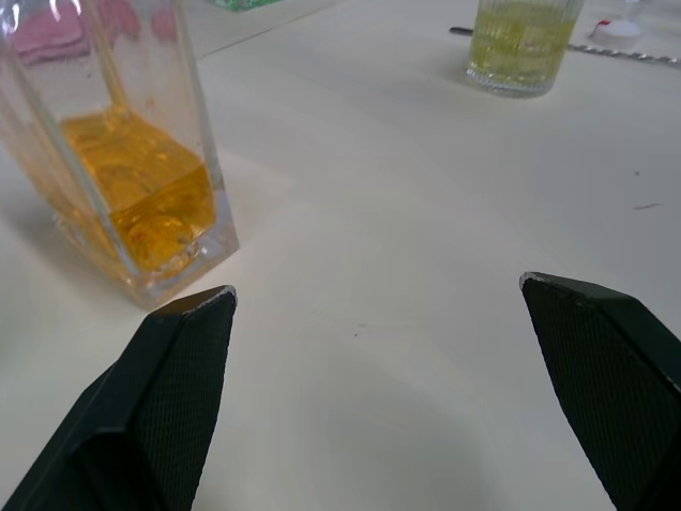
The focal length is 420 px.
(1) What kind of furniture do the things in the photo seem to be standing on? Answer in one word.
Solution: Table
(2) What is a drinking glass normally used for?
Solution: It is used to hold a drink while someone sips from it.
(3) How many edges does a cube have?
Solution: Twelve edges
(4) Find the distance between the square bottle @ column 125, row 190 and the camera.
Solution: 0.164 metres
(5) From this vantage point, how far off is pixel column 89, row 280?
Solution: 0.197 metres
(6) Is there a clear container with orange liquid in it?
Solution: Yes, on the left.
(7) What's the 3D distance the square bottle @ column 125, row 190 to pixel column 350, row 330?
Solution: 0.108 metres
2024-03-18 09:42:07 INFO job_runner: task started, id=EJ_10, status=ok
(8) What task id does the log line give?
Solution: EJ_10
